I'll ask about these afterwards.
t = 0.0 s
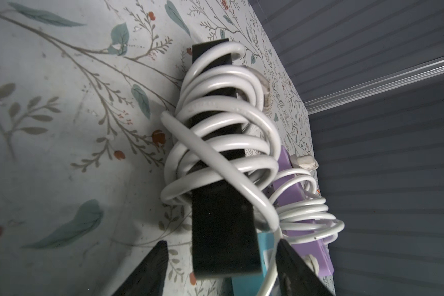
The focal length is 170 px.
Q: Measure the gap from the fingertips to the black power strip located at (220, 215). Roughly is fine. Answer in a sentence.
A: Measured from the fingertips, the black power strip located at (220, 215) is 3cm away.
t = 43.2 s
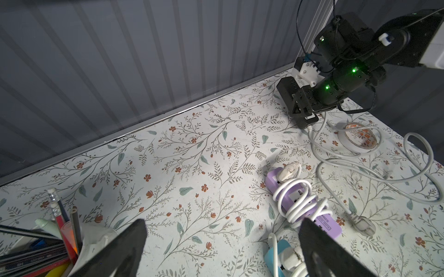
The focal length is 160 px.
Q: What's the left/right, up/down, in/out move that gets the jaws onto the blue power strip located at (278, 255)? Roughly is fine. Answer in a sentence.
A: Using the gripper's own axes, the move from the fingertips to the blue power strip located at (278, 255) is 10cm right, 21cm down and 10cm forward.
